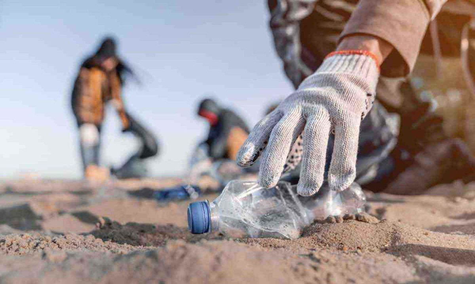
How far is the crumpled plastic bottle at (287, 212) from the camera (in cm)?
41.6
